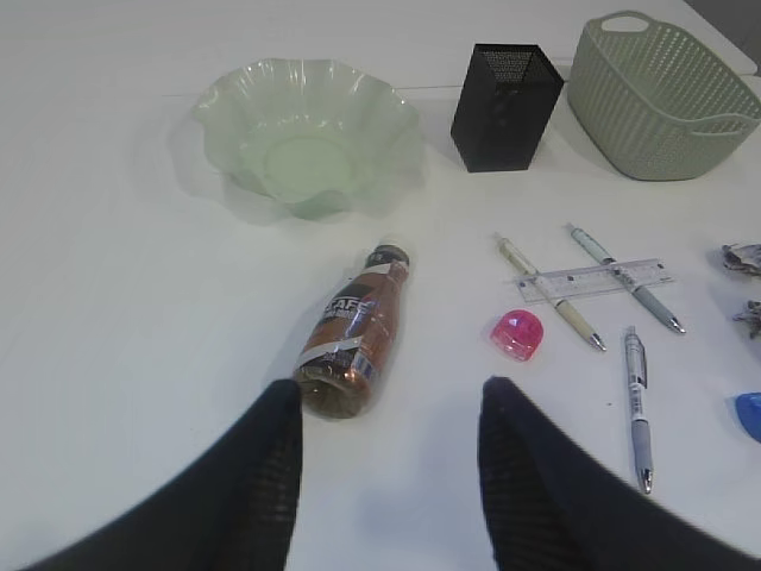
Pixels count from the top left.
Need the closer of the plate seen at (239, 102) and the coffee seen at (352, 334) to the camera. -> coffee
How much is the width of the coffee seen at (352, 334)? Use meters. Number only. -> 0.057
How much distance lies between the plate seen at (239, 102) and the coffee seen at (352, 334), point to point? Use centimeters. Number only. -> 30.3
